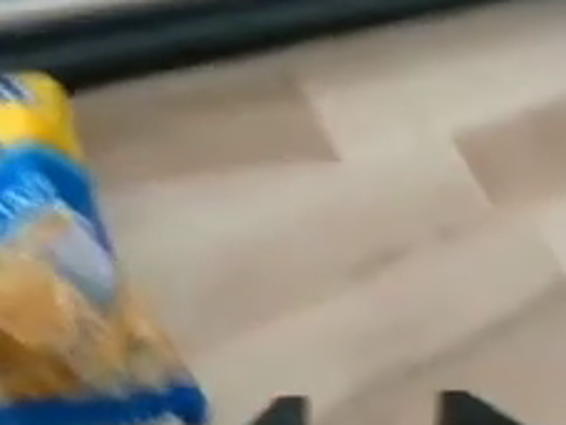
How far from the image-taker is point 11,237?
182mm

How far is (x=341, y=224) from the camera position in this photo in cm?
27.8

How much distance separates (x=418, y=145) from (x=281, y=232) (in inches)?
2.92

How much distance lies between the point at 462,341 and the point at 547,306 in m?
0.044

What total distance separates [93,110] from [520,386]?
0.171 m

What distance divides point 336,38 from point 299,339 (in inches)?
5.00

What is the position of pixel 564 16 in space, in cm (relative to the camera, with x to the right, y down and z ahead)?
(13.3, -9.1, 38.4)

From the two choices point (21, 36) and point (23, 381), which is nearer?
point (23, 381)

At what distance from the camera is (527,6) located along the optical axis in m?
0.376

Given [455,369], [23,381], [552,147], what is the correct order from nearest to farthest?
[23,381], [455,369], [552,147]

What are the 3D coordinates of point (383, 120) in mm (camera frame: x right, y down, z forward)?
(38, -34, 308)

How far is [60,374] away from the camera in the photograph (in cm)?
17.5

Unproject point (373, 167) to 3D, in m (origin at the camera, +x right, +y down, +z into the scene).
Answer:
(0.033, -0.016, 0.295)

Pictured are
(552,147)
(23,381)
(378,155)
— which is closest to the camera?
(23,381)

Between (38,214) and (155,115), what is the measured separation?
88mm

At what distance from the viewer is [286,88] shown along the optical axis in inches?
11.69

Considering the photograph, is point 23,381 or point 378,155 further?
point 378,155

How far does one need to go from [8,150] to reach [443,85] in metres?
0.190

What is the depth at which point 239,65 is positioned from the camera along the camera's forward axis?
0.293m

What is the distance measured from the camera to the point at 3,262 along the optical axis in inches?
6.99

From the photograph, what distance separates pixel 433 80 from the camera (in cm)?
33.0

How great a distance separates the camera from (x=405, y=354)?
0.263m

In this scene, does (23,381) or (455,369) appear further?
(455,369)
